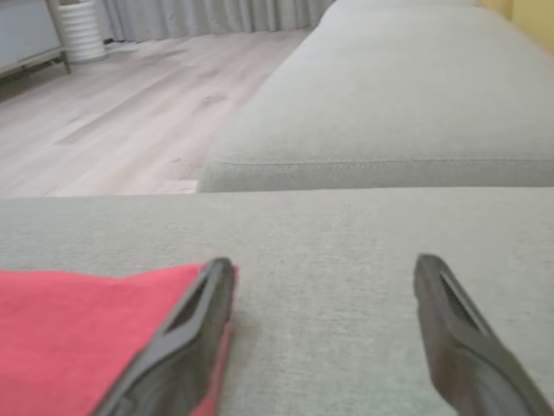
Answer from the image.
Query: The point at (36, 333) nearer to the lens than the point at (96, 120)?
Result: Yes.
Query: How far back from the lens is the point at (399, 318), in cm?
Result: 21.6
Query: Between the point at (376, 77) and the point at (337, 148), which is further from where the shot was taken?
Result: point at (376, 77)
Query: How far is the point at (383, 135) from where the picture was taken, in cm?
Result: 52.6
Query: distance the point at (376, 77) and the point at (383, 135)
Report lengths in cm.
Result: 17.8
Query: What is the depth value of the point at (104, 311), in cm?
Result: 19.9
